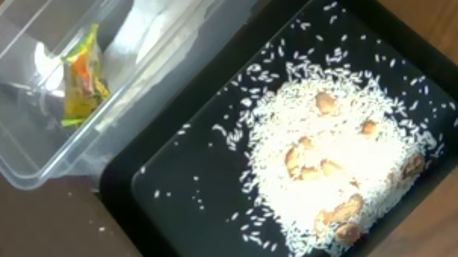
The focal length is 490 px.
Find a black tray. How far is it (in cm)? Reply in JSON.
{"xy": [179, 161], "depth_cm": 42.8}
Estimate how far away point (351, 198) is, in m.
0.384
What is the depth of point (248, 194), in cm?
40.6
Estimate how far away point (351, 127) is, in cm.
39.7
